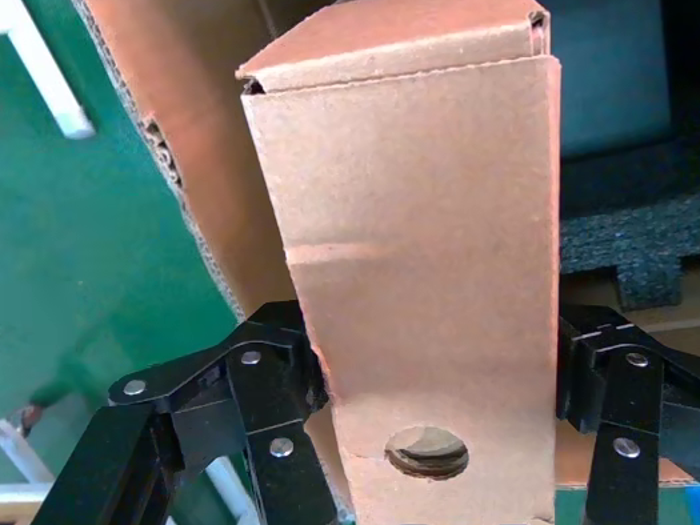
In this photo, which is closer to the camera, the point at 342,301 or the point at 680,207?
the point at 342,301

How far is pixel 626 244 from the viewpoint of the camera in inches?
13.88

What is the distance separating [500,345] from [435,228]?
3.1cm

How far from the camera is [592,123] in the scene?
41.3 cm

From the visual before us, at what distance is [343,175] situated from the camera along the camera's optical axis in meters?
0.110

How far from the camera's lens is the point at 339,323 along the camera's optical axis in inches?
5.03

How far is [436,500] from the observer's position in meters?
0.149

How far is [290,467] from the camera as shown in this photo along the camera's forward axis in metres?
0.093

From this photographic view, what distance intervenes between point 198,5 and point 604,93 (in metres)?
0.280

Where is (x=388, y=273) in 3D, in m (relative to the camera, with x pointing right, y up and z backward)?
(0.008, -0.002, -0.119)

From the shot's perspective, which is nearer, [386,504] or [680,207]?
[386,504]

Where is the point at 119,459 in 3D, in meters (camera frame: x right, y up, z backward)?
(-0.038, -0.033, -0.098)

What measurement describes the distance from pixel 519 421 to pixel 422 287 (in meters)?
0.042

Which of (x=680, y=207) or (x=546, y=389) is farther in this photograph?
(x=680, y=207)

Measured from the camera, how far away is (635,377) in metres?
0.114

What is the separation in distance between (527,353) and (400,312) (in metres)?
0.029

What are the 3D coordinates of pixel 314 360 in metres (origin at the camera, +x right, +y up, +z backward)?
(-0.008, -0.023, -0.136)

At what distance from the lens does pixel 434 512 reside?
0.151m

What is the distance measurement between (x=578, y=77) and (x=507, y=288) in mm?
342

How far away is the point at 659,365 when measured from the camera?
0.117 meters

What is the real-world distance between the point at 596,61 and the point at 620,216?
12.3 cm
